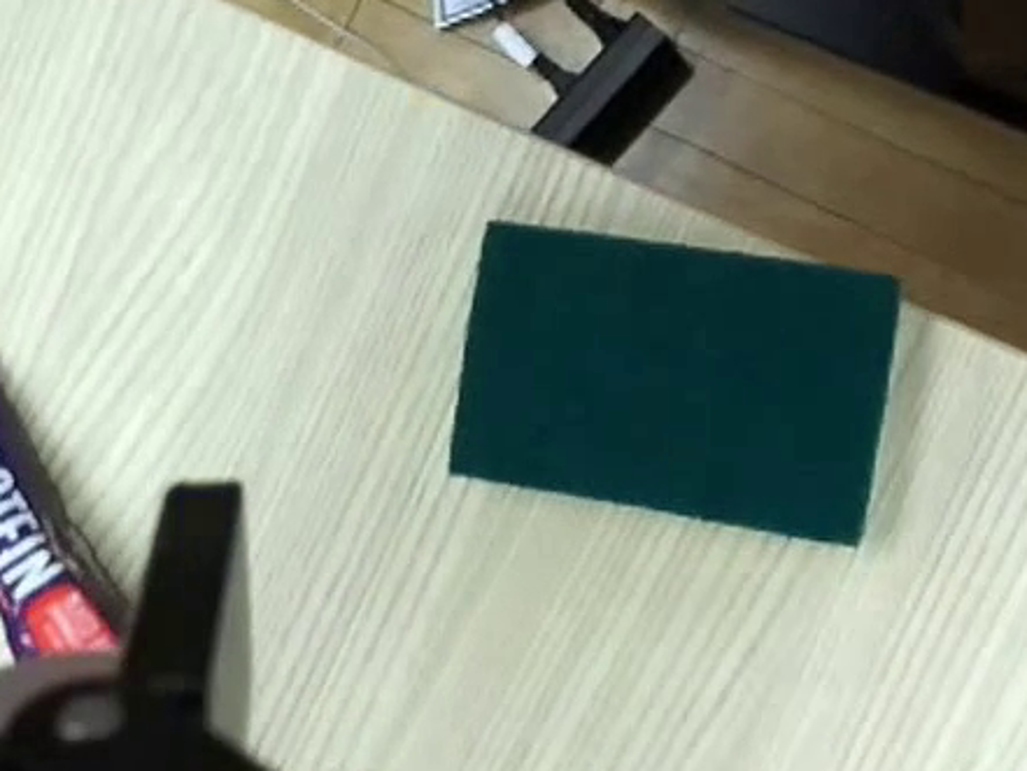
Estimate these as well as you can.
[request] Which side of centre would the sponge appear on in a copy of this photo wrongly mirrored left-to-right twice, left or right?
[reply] right
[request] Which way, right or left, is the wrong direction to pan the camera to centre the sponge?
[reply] left
